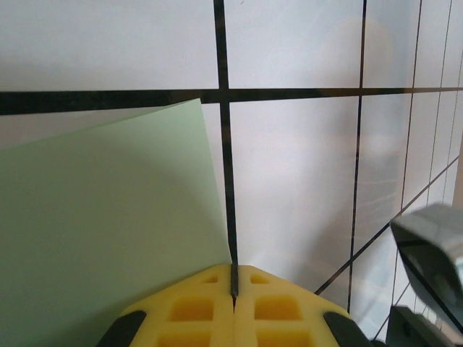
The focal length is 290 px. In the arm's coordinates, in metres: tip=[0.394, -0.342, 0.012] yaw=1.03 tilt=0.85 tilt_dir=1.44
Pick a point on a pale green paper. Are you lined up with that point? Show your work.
Pale green paper: at (111, 215)
Where the gripper would land if lowered vertically: (225, 275)
Gap right in the image ~ -0.036 m
Gap up in the image ~ 0.029 m
Image right, in the arm's axes = (cos(yaw), sin(yaw)) = (cos(1.03), sin(1.03)) = (0.515, 0.857)
Image up, in the arm's axes = (-sin(yaw), cos(yaw)) = (-0.857, 0.515)
Move = gap right * image right + gap up * image up = -0.036 * (0.515, 0.857) + 0.029 * (-0.857, 0.515) = (-0.043, -0.016) m
Goal = tip + move = (0.394, -0.342) + (-0.043, -0.016) = (0.351, -0.358) m
Distance to move = sqrt((-0.043)**2 + (-0.016)**2) = 0.046 m
Lined up (within 0.02 m)? 0.046 >= 0.02, so no
